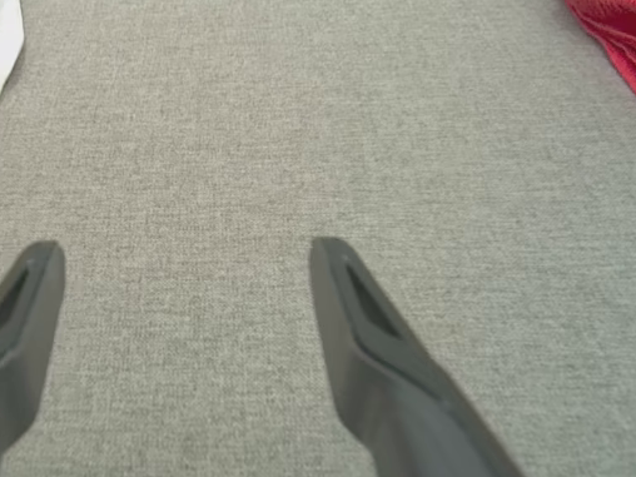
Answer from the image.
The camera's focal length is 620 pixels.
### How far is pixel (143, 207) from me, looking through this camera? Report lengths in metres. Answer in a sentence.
Seen from the camera, pixel (143, 207) lies at a depth of 0.205 m.

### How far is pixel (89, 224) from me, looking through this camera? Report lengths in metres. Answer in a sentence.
Seen from the camera, pixel (89, 224) lies at a depth of 0.197 m.

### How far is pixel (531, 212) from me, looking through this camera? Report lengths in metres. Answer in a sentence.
Seen from the camera, pixel (531, 212) lies at a depth of 0.220 m.

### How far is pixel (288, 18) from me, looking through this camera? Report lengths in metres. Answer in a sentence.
Seen from the camera, pixel (288, 18) lies at a depth of 0.300 m.

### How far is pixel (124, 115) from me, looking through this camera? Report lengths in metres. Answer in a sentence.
Seen from the camera, pixel (124, 115) lies at a depth of 0.237 m.

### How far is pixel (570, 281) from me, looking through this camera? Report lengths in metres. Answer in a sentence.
Seen from the camera, pixel (570, 281) lies at a depth of 0.203 m.

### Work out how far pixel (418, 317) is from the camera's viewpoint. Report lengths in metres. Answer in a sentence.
In camera coordinates, pixel (418, 317) has a depth of 0.189 m.

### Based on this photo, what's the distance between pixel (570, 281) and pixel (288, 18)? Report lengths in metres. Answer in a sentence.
The distance separating pixel (570, 281) and pixel (288, 18) is roughly 0.175 m.

